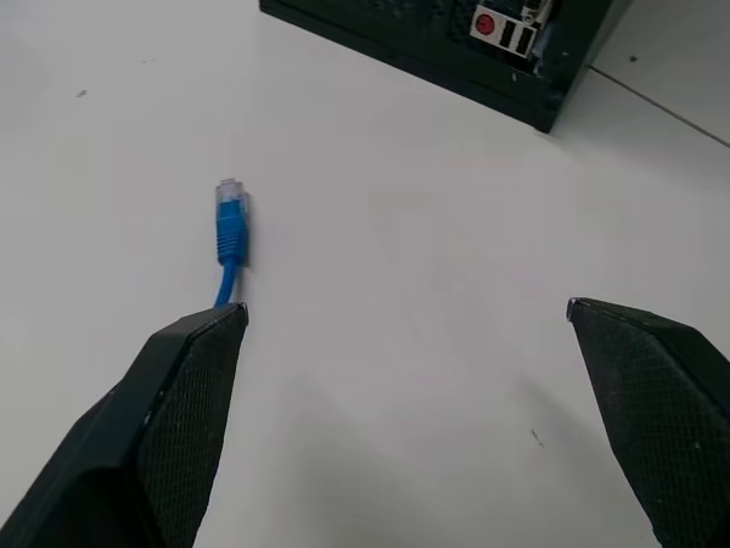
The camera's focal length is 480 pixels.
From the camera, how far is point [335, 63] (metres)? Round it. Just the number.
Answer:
0.26
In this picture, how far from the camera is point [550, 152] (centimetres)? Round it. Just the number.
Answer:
24
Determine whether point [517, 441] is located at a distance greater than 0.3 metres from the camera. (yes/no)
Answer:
No
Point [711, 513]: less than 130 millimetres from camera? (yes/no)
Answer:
Yes
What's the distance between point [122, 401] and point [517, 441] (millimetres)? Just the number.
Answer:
116
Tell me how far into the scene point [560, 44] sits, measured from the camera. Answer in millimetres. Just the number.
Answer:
208
